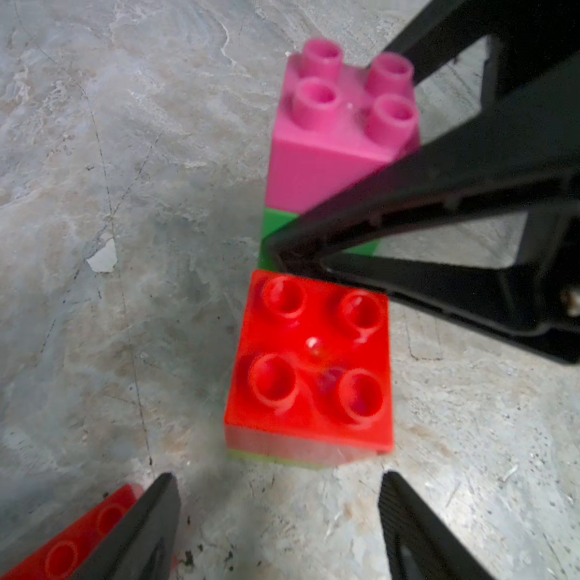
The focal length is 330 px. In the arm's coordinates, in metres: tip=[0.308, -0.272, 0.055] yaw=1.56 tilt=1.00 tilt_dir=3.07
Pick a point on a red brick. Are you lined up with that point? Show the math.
Red brick: pixel (311, 361)
Going straight down, the gripper lands at: (268, 485)
Error right in the image ≈ 0.005 m
Error up in the image ≈ 0.023 m
Image right, in the arm's axes = (cos(yaw), sin(yaw)) = (cos(1.56), sin(1.56)) = (0.011, 1.000)
Image up, in the arm's axes = (-sin(yaw), cos(yaw)) = (-1.000, 0.011)
Move = error right * image right + error up * image up = 0.005 * (0.011, 1.000) + 0.023 * (-1.000, 0.011) = (-0.023, 0.005) m
Goal = tip + move = (0.308, -0.272) + (-0.023, 0.005) = (0.285, -0.267) m
Distance to move = sqrt((-0.023)^2 + 0.005^2) = 0.024 m
Lined up (within 0.02 m)? 0.024 >= 0.02, so no
